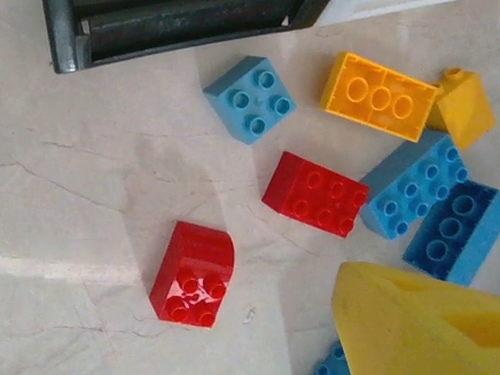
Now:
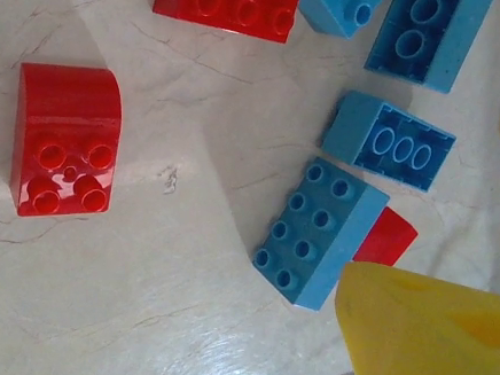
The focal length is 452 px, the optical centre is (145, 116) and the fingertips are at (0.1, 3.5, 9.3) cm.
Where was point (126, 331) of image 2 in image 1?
out of view
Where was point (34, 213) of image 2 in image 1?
[170, 320]
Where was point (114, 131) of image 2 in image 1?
[228, 276]
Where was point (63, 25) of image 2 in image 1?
[207, 202]
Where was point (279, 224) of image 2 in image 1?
[323, 367]
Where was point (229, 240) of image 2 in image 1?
[283, 370]
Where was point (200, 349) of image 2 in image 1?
out of view
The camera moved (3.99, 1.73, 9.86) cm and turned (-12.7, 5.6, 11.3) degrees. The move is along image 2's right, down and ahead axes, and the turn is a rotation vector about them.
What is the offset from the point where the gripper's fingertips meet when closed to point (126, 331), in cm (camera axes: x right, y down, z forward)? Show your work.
Same point in image 1: out of view, so can't triangulate
Estimated depth ≈ 20.7 cm
Right of the camera ≈ -0.9 cm
Down from the camera ≈ 10.0 cm
From the fingertips = (right, down, depth) − fingertips = (-0.9, 10.0, 20.7) − (0.1, 3.5, 9.3) = (-1.0, 6.5, 11.4) cm
Between the fingers? no
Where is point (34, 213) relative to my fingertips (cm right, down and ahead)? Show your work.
Same point in image 1: (170, 320)
Lens distortion: small
With the camera's turn undone = (170, 320) rotated by (12.7, -5.6, -11.3) degrees = (153, 205)
Shift in x = 153 − 34 = 119 px
Pixels from centre = 153 − 145 = 8 px
Depth = (focal length × move right − pixels from centre × move ahead) / shift = (452 × 3.99 − 8 × 9.86) / 119 = (1803.48 − 78.88) / 119 = 1724.6 / 119 = 14.5 cm
Right of the camera = (x − centre x) × depth / focal length = (34 − 145) × 14.5 / 452 = -3.6 cm
Down from the camera = (y − centre y) × depth / focal length = (213 − 116) × 14.5 / 452 = 3.1 cm
From the fingertips = (right, down, depth) − fingertips = (-3.6, 3.1, 14.5) − (0.1, 3.5, 9.3) = (-3.7, -0.4, 5.2) cm
Between the fingers? no
